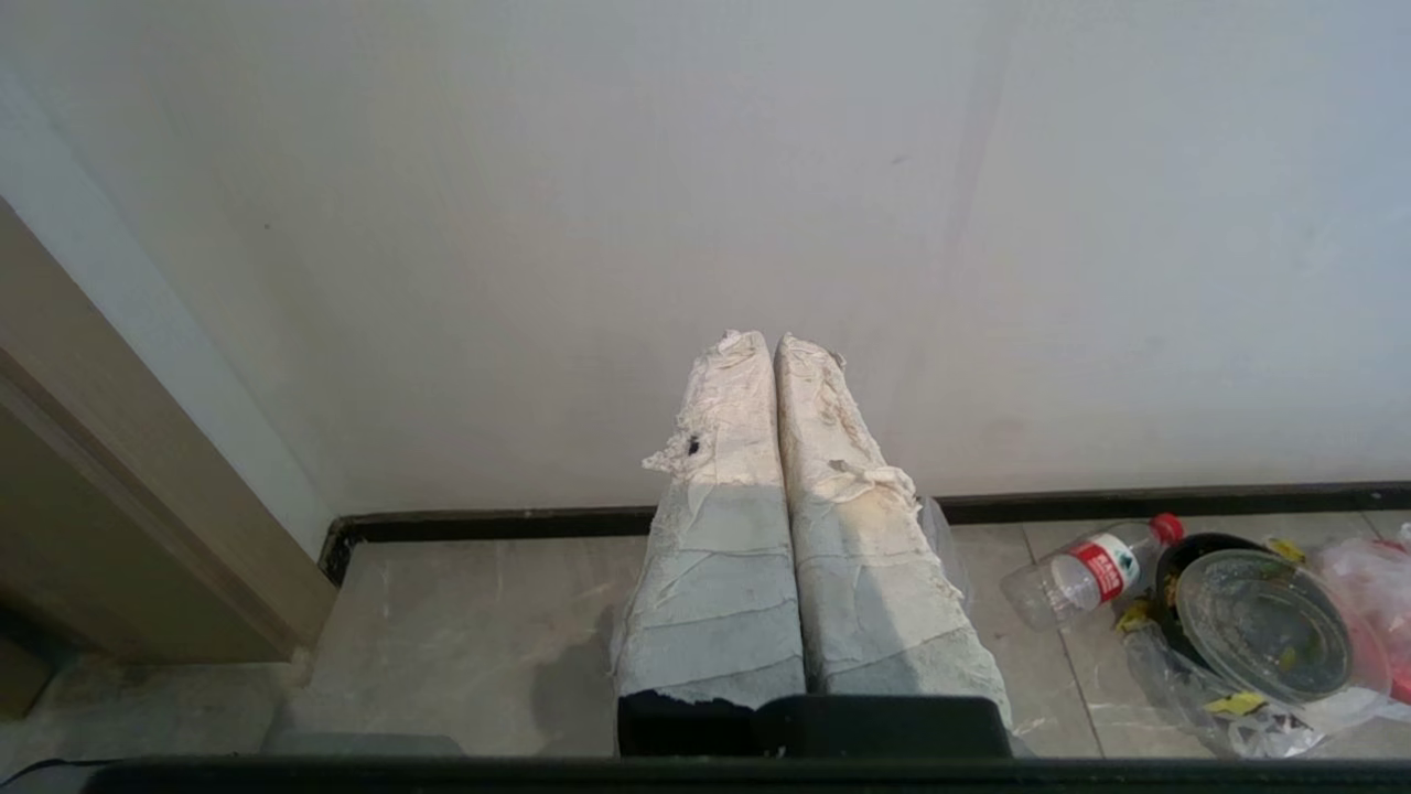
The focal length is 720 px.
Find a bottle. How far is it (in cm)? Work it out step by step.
Pixel: (1080, 577)
Edges: (1083, 539), (1111, 599)
Apparent span = sqrt((1111 - 1083)**2 + (599 - 539)**2) = 66 px
Actual span ~ 6.5 cm
Distance = focal length * actual span / apparent span = 720 * 6.5 / 66 = 70.9 cm
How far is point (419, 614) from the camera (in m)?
0.782
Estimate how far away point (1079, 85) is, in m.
0.481
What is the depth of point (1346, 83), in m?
0.484
